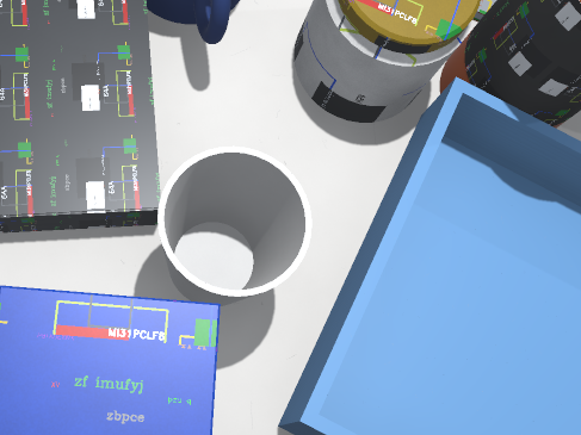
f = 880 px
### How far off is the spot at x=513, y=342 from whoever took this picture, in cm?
50.9 centimeters

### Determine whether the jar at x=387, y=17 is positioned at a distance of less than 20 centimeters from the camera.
No

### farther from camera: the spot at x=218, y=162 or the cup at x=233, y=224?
The cup at x=233, y=224

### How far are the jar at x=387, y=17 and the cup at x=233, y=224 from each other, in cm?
14.1 centimeters

